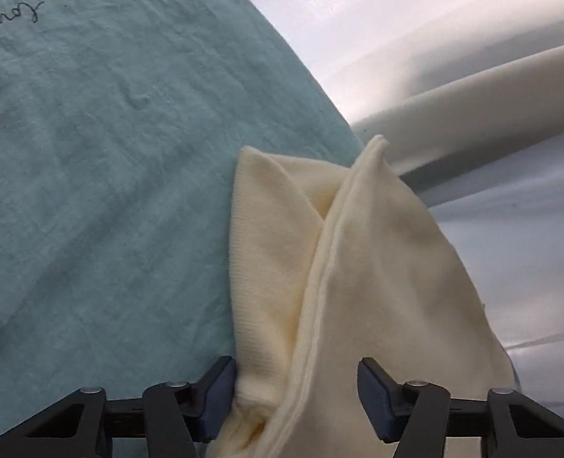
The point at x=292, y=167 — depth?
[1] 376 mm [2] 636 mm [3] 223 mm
[3] 223 mm
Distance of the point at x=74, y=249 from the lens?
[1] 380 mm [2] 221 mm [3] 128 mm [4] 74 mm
[3] 128 mm
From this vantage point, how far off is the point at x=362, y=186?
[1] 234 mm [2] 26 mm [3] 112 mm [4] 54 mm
[1] 234 mm
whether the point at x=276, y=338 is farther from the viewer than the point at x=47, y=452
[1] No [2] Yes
[2] Yes
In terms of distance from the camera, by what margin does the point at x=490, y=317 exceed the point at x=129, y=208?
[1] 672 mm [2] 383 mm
[2] 383 mm
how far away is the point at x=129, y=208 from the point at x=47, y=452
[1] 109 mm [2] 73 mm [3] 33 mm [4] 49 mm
[1] 109 mm
